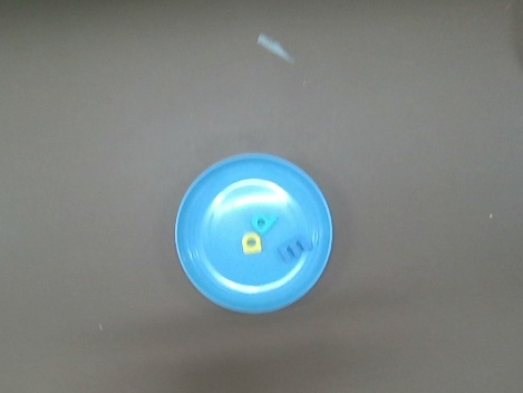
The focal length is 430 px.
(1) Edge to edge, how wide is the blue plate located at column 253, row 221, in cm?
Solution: 19.7 cm.
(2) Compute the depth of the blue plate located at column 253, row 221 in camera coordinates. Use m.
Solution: 0.557 m.
